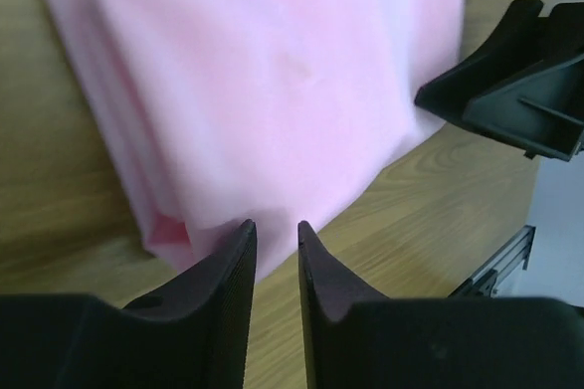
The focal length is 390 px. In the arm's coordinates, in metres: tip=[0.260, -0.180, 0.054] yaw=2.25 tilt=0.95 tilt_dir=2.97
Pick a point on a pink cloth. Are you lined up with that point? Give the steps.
Pink cloth: at (252, 69)
Going straight down, the gripper lands at: (241, 214)
Gap right in the image ≈ 0.016 m
Gap up in the image ≈ 0.058 m
Image right, in the arm's axes = (cos(yaw), sin(yaw)) = (cos(2.25), sin(2.25)) = (-0.628, 0.778)
Image up, in the arm's axes = (-sin(yaw), cos(yaw)) = (-0.778, -0.628)
Move = gap right × image right + gap up × image up = 0.016 × (-0.628, 0.778) + 0.058 × (-0.778, -0.628) = (-0.055, -0.024) m
Goal = tip + move = (0.260, -0.180) + (-0.055, -0.024) = (0.205, -0.204) m
Length of the move = √((-0.055)² + (-0.024)²) = 0.060 m
Lined up (within 0.02 m)? 0.060 ≥ 0.02, so no
